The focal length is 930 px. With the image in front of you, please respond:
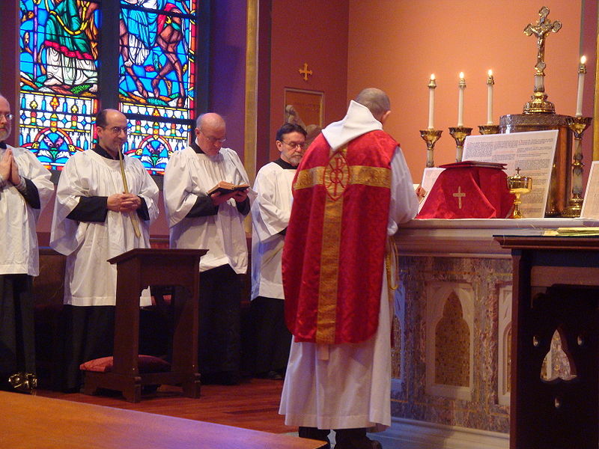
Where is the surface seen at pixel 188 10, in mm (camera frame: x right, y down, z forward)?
(-1166, -2249, 9727)

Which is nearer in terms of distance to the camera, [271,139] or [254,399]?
[254,399]

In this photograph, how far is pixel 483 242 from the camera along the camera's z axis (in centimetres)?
411

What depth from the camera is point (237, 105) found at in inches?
363

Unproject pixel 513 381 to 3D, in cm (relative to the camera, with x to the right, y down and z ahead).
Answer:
(73, 54, 318)

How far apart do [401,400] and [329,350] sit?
0.55 metres

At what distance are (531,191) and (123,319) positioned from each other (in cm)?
270

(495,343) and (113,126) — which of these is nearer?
(495,343)

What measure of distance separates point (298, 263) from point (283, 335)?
109 inches

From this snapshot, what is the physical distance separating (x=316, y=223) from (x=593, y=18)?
448cm

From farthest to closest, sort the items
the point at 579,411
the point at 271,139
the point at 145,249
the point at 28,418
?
the point at 271,139, the point at 145,249, the point at 579,411, the point at 28,418

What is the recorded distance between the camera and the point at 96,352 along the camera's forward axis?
243 inches

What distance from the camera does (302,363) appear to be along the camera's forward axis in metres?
4.17

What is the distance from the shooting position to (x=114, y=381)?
5770 mm

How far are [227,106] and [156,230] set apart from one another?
1.50 meters

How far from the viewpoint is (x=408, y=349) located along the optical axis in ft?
14.5

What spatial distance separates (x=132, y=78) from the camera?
931cm

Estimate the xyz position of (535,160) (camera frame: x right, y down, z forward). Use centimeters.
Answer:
(115, -31, 451)

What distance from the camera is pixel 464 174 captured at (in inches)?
168

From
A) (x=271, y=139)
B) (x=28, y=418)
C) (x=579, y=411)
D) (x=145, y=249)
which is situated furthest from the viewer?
(x=271, y=139)

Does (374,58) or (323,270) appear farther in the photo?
(374,58)

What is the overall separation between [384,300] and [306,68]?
588 centimetres

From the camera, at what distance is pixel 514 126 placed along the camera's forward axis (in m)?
4.78
